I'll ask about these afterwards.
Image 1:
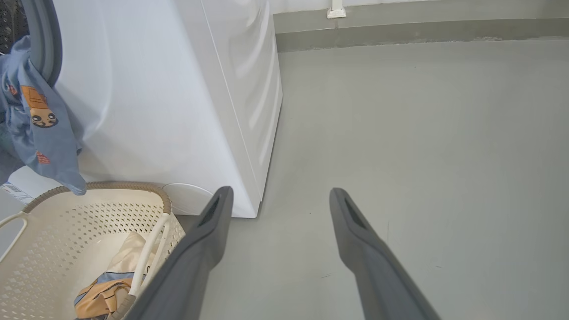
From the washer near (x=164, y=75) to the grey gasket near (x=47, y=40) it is 13.3 centimetres.
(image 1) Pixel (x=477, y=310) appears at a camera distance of 31.4 centimetres.
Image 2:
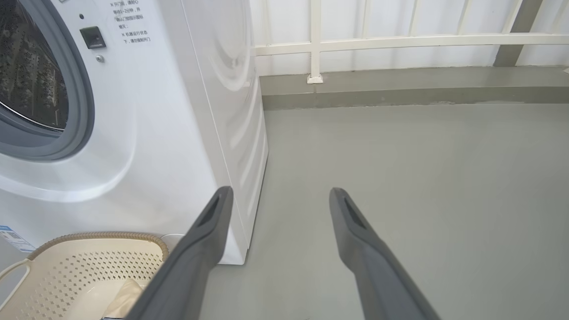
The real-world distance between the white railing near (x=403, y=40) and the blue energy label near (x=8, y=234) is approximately 127.1 centimetres.
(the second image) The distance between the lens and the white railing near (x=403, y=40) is 89.2 centimetres.
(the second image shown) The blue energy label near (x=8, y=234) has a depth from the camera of 47.2 centimetres.
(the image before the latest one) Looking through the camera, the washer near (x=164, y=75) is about 22.5 centimetres away.
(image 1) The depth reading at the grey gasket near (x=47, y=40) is 22.4 centimetres.
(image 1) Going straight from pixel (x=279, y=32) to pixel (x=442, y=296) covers 81.3 centimetres.
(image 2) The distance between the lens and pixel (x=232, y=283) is 46.7 centimetres.
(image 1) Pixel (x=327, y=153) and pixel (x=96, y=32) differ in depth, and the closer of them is pixel (x=96, y=32).
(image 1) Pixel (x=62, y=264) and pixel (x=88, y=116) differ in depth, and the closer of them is pixel (x=88, y=116).
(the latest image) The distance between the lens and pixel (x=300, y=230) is 54.3 centimetres.
